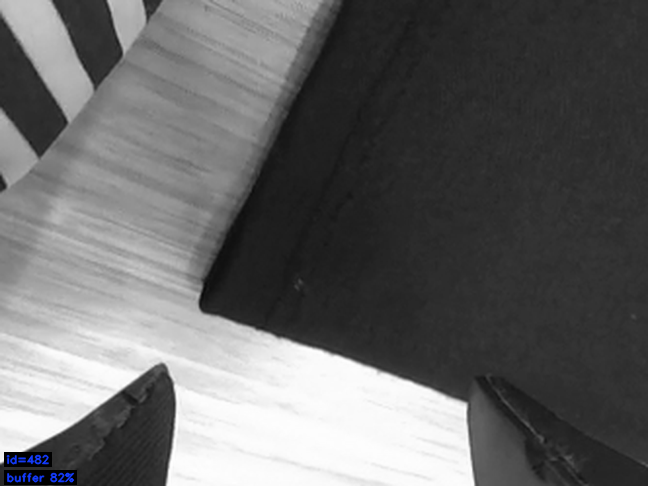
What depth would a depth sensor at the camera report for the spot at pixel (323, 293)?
about 17.8 centimetres
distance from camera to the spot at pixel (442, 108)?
about 17.0 centimetres
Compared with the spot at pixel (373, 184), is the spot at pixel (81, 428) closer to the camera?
yes
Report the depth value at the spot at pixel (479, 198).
about 18.0 centimetres
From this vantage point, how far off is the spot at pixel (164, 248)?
about 16.7 centimetres
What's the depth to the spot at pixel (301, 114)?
about 16.2 centimetres
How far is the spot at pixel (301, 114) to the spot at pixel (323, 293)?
about 4.2 centimetres
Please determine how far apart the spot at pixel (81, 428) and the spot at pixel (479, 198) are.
about 10.6 centimetres
